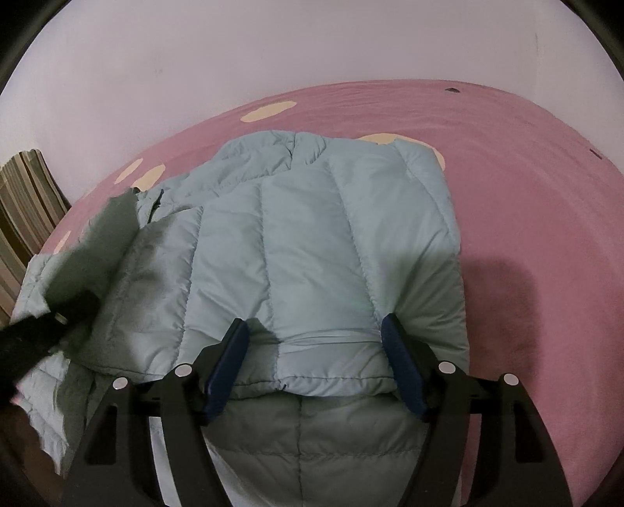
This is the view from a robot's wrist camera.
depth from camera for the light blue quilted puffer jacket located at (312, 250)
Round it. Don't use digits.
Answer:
thirteen centimetres
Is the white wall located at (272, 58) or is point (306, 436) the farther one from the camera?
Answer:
the white wall located at (272, 58)
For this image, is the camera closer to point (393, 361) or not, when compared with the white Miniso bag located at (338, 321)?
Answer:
not in this picture
